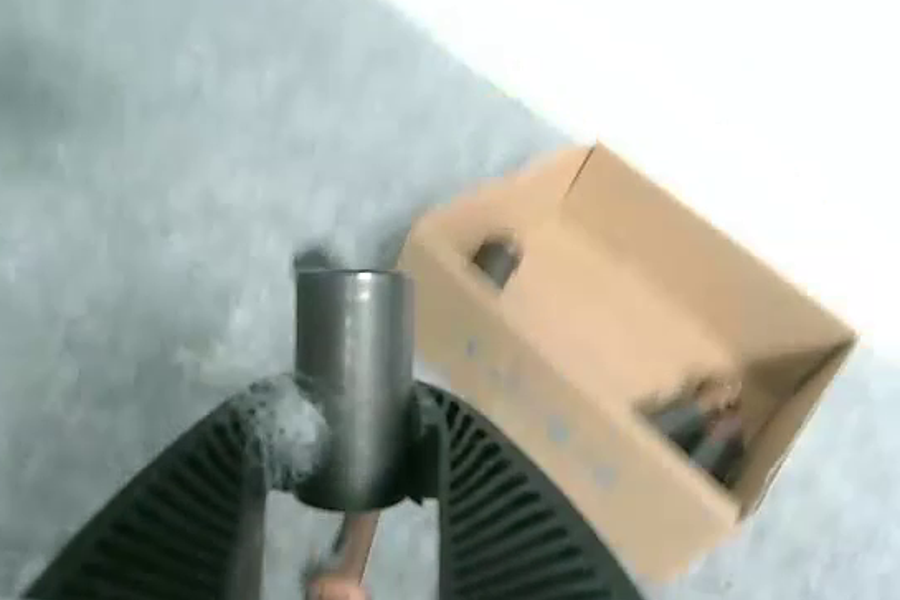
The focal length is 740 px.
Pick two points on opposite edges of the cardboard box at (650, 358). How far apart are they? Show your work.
Actual size ≈ 16.0 cm
Opposite edges: (478, 186), (771, 480)
Apparent size = √((771 - 478)² + (480 - 186)²) = 415 px
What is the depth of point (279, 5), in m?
0.512
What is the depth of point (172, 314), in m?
0.298
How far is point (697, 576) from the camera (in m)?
0.286
